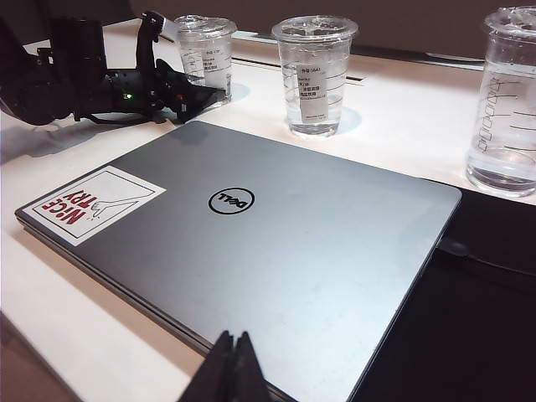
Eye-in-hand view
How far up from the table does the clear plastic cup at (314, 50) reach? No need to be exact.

12 cm

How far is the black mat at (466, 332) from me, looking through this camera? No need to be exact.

23 cm

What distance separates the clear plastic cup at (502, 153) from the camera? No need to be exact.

33 cm

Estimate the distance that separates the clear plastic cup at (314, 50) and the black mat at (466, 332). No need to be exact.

30 cm

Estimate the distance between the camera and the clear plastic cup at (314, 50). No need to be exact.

40 cm

